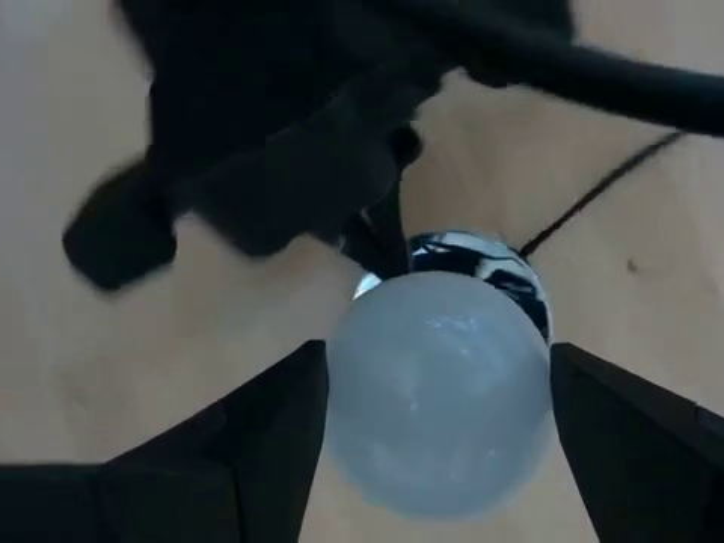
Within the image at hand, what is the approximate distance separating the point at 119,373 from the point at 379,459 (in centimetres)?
20.2

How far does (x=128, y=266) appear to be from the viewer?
0.544 ft

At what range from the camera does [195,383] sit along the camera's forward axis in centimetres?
25.6

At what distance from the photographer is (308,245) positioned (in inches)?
9.72

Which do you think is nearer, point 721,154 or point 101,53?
point 721,154

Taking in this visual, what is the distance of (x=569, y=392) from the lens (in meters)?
0.092

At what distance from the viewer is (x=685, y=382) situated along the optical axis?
0.727ft

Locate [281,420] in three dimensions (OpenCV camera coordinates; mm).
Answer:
(-12, 22, 74)

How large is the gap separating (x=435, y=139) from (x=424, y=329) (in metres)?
0.152

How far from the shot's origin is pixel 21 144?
0.883 feet

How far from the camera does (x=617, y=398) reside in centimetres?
7.5

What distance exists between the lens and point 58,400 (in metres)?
0.268

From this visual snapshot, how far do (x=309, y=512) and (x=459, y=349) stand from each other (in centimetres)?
18.4

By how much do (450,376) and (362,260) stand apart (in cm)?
10.0

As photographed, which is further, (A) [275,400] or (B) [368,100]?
(B) [368,100]

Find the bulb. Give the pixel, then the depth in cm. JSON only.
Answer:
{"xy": [439, 383], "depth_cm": 10.6}

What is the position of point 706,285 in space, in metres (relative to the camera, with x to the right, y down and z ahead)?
(0.162, 0.007, 0.219)

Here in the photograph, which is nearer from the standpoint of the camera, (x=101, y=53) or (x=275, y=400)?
(x=275, y=400)
